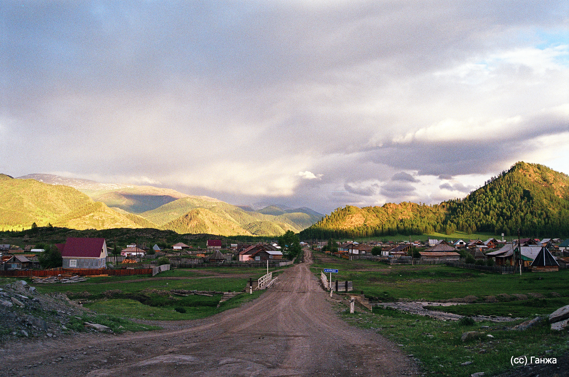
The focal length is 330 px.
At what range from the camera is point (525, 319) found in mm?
17219

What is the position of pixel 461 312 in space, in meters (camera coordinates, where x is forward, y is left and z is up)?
(34.59, -18.35, -12.85)

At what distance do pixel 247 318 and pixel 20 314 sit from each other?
47.8 feet

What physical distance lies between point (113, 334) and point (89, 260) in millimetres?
63595

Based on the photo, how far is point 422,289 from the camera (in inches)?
2036

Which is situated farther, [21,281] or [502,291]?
[502,291]

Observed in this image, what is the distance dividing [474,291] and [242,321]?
131ft

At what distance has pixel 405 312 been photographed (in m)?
34.0

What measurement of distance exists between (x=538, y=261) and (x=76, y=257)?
320 feet

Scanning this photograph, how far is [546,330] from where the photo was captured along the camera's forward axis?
12.8m

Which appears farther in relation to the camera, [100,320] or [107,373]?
[100,320]

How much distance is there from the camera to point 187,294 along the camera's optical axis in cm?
4372

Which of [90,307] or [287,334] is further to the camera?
[90,307]

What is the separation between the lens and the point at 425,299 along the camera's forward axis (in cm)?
4328

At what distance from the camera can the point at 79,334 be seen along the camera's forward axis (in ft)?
51.0

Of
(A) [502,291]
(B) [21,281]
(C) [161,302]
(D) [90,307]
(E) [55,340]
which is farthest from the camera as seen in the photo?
(A) [502,291]

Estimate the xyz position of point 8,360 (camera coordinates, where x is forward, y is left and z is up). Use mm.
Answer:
(11188, 9267, -5788)

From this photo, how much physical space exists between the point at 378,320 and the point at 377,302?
17.6m

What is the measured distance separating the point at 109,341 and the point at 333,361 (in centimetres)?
1043

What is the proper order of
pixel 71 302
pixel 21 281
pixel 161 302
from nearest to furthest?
pixel 21 281 → pixel 71 302 → pixel 161 302

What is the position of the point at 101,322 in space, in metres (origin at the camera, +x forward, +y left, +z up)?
(18.19, 10.00, -7.31)

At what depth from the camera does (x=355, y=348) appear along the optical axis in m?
16.2

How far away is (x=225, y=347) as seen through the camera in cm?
1619
